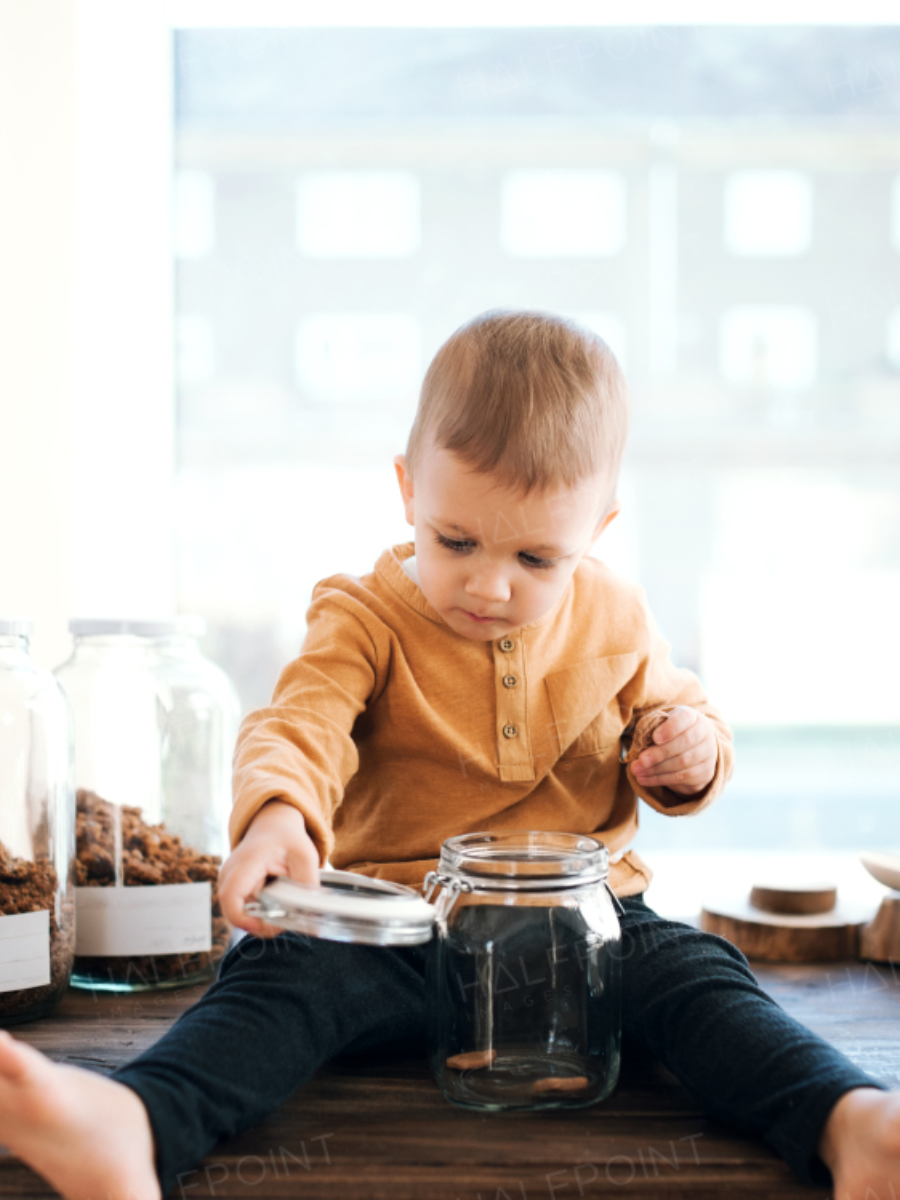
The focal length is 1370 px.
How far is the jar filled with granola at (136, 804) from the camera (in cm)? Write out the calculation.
Edges: (143, 618), (164, 988)
Physical span ~ 31.3 cm
Span in the image = sqrt((164 - 143)**2 + (988 - 618)**2) = 371 px
Distance from the camera = focal length * physical span / span in the image = 1370 * 31.3 / 371 = 115.6 cm
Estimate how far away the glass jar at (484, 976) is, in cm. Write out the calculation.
Edges: (245, 906), (616, 904)
Physical span ~ 22.9 cm
Span in the image = sqrt((616 - 245)**2 + (906 - 904)**2) = 371 px
Distance from the camera = focal length * physical span / span in the image = 1370 * 22.9 / 371 = 84.6 cm
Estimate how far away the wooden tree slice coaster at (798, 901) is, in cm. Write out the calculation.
Edges: (749, 900), (837, 899)
Physical span ~ 7.8 cm
Span in the image = sqrt((837 - 749)**2 + (900 - 899)**2) = 88 px
Distance from the camera = focal length * physical span / span in the image = 1370 * 7.8 / 88 = 121.4 cm
